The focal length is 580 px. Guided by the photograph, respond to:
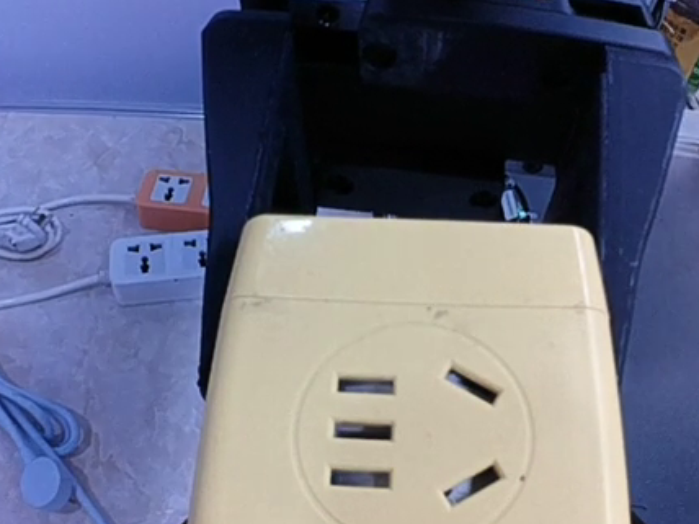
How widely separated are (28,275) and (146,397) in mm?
169

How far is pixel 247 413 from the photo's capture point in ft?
0.24

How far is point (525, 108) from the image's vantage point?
4.84 inches

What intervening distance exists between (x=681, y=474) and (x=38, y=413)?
0.52 m

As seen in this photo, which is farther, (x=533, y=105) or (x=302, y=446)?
(x=533, y=105)

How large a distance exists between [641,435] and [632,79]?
17.16 inches

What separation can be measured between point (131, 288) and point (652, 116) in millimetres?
433

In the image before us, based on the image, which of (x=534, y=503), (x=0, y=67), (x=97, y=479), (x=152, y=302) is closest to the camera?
(x=534, y=503)

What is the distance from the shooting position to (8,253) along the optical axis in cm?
47.3

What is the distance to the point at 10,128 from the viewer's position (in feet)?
1.94

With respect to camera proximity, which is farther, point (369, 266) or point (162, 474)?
point (162, 474)

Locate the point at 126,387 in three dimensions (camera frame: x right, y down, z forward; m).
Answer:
(-0.176, 0.099, 0.426)

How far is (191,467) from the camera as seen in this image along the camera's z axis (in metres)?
0.39

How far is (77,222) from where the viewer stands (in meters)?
0.52

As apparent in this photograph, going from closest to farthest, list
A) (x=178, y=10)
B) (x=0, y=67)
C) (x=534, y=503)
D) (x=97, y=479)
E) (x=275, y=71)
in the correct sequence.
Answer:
(x=534, y=503), (x=275, y=71), (x=97, y=479), (x=178, y=10), (x=0, y=67)

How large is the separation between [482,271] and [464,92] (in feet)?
0.18

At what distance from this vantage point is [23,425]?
371 millimetres

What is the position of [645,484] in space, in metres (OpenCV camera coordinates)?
(0.241, 0.188, 0.412)

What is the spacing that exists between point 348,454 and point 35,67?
0.75 m

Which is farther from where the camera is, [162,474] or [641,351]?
[641,351]

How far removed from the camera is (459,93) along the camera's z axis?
0.12 metres

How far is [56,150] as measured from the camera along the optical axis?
575 mm

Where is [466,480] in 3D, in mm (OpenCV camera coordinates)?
(14, 27, 67)
